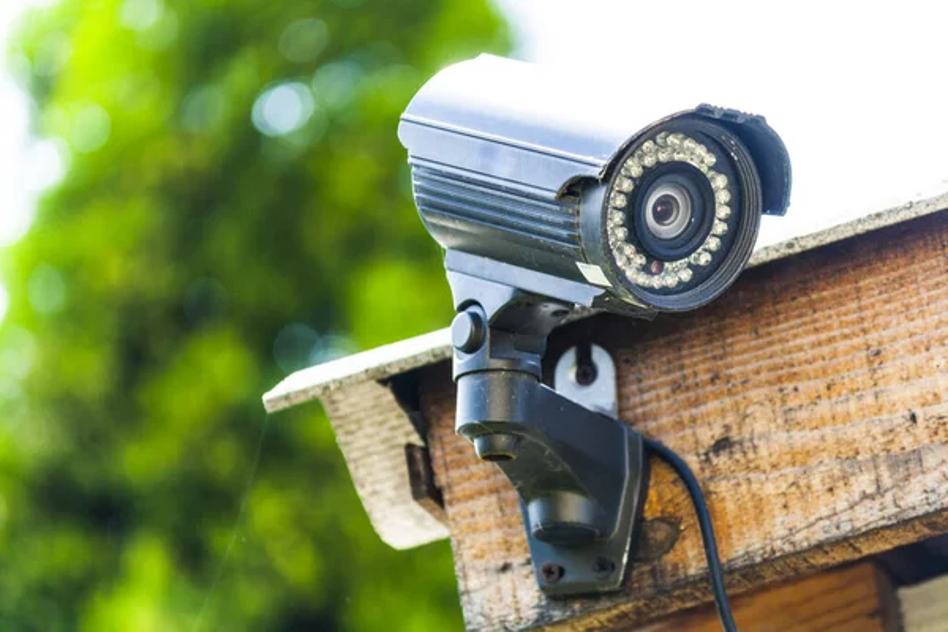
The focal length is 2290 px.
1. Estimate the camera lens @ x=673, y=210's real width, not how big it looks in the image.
about 3.8 centimetres
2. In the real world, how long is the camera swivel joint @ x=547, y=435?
about 14.6 centimetres
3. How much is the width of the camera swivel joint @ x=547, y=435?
about 5.9 centimetres
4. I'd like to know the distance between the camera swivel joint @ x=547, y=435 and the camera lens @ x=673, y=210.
about 11.7 centimetres
